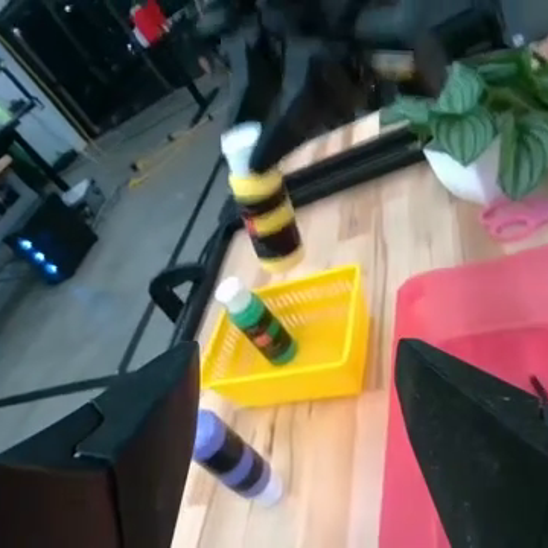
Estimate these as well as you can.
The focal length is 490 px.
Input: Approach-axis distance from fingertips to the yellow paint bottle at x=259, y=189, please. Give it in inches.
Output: 8 in
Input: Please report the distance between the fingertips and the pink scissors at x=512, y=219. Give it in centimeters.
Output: 42 cm
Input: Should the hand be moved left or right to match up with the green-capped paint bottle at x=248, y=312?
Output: left
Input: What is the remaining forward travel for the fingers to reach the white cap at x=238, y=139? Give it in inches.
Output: 8 in
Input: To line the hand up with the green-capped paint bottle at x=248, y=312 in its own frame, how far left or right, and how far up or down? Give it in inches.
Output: left 1 in, down 5 in
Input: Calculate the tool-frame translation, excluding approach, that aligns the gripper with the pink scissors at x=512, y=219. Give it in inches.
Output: right 9 in, down 2 in
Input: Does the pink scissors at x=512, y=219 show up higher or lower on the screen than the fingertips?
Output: higher
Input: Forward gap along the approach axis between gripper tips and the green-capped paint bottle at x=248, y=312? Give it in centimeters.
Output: 31 cm
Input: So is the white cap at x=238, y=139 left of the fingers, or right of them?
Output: left
